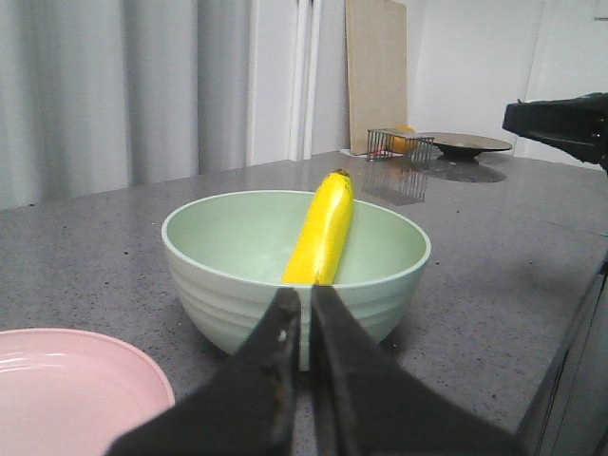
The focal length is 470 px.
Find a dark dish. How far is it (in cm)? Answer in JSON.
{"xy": [465, 144], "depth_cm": 121.2}
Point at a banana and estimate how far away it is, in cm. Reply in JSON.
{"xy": [323, 233], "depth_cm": 38.4}
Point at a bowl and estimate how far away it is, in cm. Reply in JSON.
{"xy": [229, 275], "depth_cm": 27.2}
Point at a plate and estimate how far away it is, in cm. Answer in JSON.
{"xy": [66, 389], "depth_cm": 29.3}
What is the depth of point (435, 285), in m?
0.51
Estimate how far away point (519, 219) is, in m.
0.79
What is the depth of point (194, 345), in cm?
36.4
